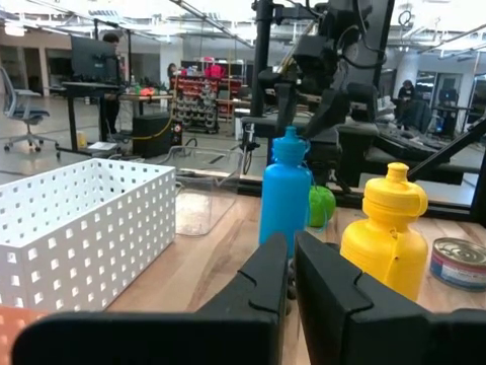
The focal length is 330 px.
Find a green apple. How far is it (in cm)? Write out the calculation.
Pixel: (322, 198)
Opposite edges: (322, 187), (322, 226)
Size in pixels = 226 − 187 = 39 px
Real size ≈ 7.5 cm
Distance from the camera = focal length × real size / size in pixels = 330 × 7.5 / 39 = 63.5 cm
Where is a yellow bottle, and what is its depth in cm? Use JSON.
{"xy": [385, 248], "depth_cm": 26.2}
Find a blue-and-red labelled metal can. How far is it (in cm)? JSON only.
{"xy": [464, 264], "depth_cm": 44.6}
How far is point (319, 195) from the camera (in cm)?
61.6
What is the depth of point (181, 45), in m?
4.936
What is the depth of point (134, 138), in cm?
450.6
